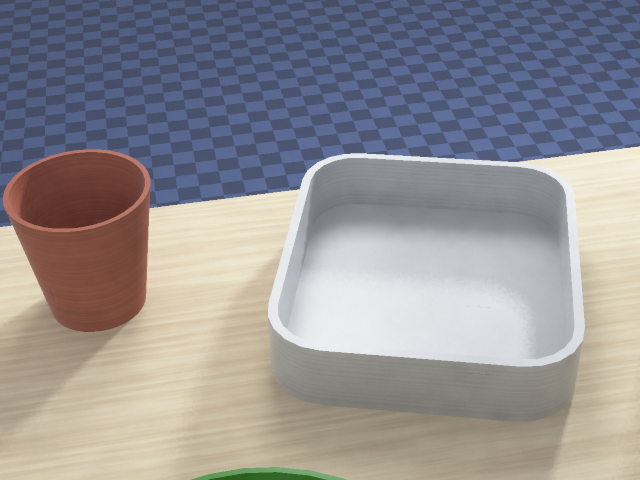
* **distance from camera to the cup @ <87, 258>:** 589mm
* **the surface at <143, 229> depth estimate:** 610mm
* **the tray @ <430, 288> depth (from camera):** 652mm
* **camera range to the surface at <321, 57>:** 2365mm
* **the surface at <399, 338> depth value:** 617mm
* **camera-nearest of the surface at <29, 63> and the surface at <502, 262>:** the surface at <502, 262>
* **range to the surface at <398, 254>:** 679mm
